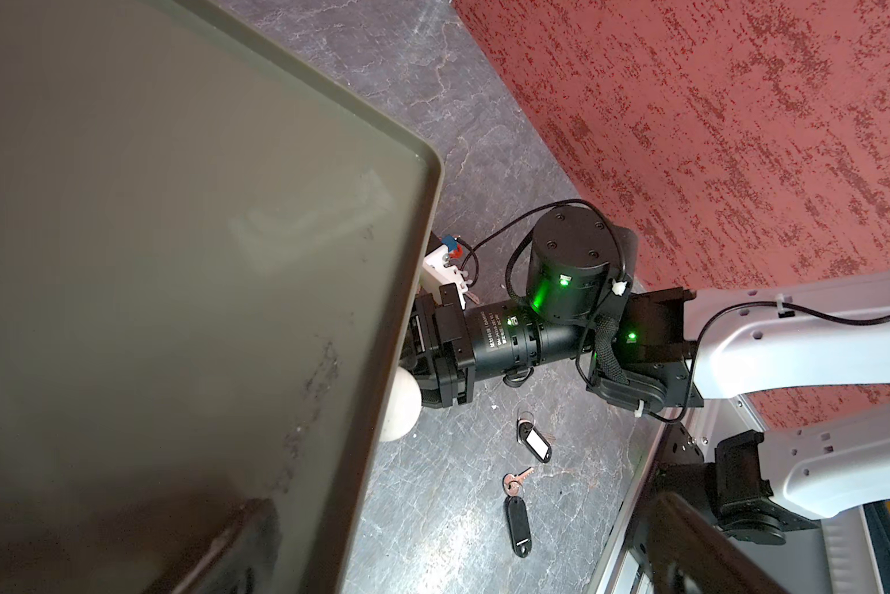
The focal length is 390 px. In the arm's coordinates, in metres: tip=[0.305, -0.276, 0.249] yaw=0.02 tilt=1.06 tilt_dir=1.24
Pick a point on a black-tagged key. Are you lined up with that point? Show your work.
Black-tagged key: at (513, 505)
Where the gripper would land if it went straight down: (407, 514)
Offset right in the image ~ 0.205 m
Offset up in the image ~ 0.007 m
Image right, in the arm's axes = (cos(yaw), sin(yaw)) = (cos(0.02), sin(0.02)) = (1.000, 0.020)
Image up, in the arm's axes = (-sin(yaw), cos(yaw)) = (-0.020, 1.000)
Move = offset right * image right + offset up * image up = 0.205 * (1.000, 0.020) + 0.007 * (-0.020, 1.000) = (0.205, 0.011) m
Target = tip + move = (0.305, -0.276) + (0.205, 0.011) = (0.510, -0.265) m
Length of the move = sqrt(0.205**2 + 0.011**2) = 0.205 m
Lined up (within 0.02 m)? 0.205 >= 0.02, so no
